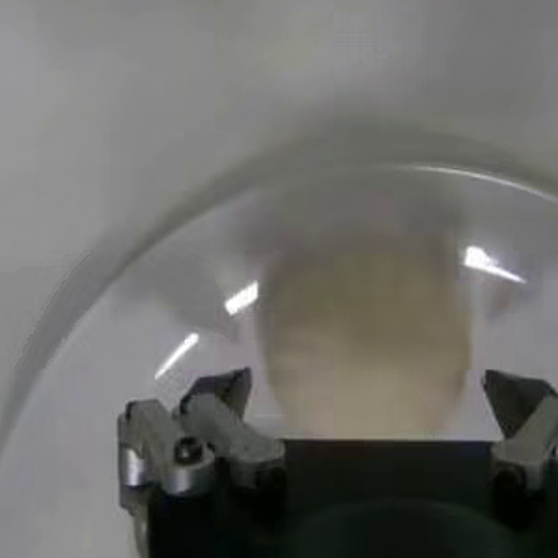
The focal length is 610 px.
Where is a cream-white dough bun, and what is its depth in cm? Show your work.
Pixel: (361, 342)
Edge pixels: (258, 334), (471, 334)
Size in pixels = 471 − 258 = 213 px
Physical size ≈ 8.3 cm
Distance from the camera = focal length × physical size / size in pixels = 610 × 8.3 / 213 = 23.8 cm
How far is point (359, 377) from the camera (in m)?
0.238
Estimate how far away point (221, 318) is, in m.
0.235
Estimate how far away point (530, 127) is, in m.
0.249
